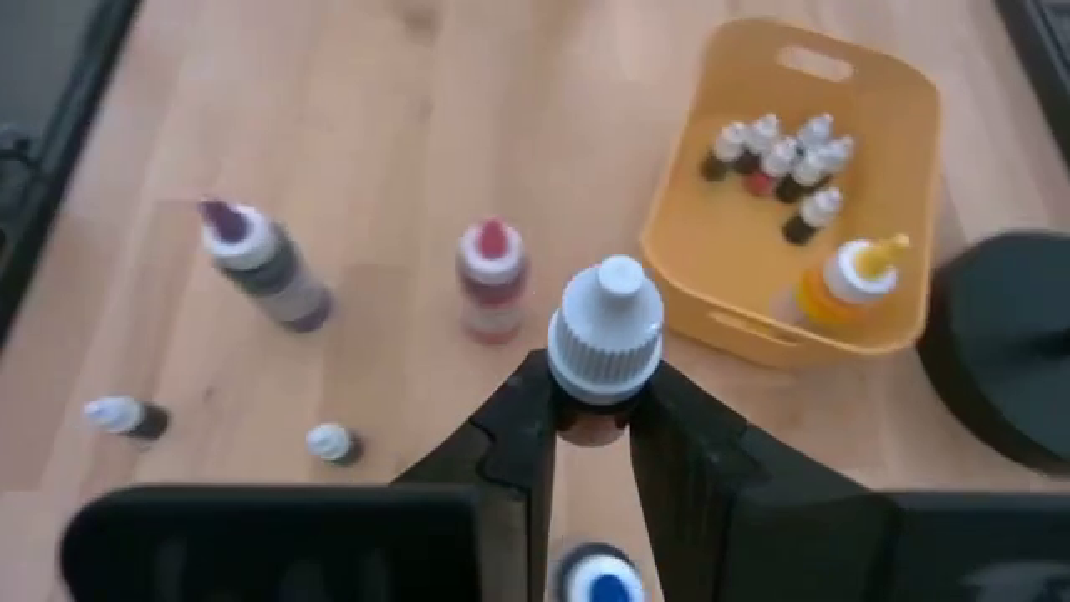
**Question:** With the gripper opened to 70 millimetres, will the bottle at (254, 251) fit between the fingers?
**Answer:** Yes.

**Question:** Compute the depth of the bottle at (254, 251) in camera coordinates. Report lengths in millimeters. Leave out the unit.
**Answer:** 245

